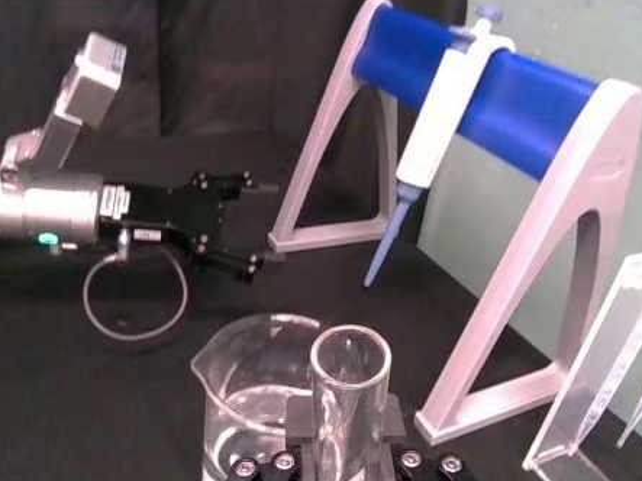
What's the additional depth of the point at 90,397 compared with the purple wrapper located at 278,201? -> no purple wrapper in view
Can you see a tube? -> yes
